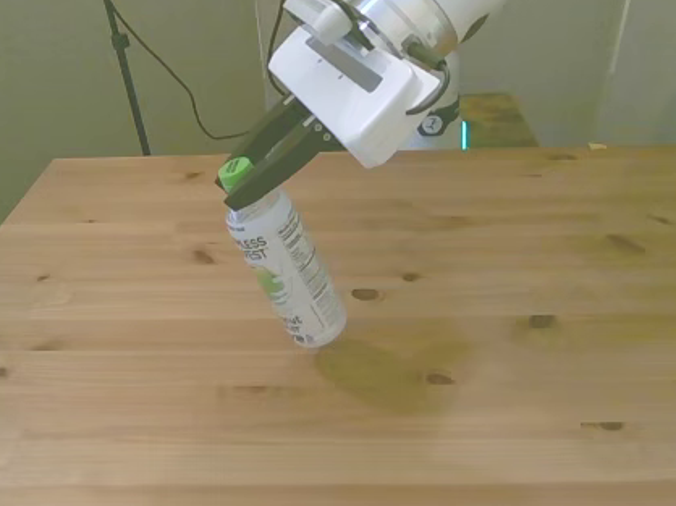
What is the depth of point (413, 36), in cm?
48.1
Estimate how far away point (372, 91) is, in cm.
46.3
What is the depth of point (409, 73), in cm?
44.5
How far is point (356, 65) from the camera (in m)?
0.498
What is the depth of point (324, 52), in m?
0.543
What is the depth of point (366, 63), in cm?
48.6
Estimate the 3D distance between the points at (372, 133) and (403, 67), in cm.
5.6
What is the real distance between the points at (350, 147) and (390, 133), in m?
0.030
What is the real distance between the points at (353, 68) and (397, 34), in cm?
4.4
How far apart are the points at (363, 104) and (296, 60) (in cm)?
12.7
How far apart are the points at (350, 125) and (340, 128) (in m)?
0.009
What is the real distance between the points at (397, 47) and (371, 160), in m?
0.096
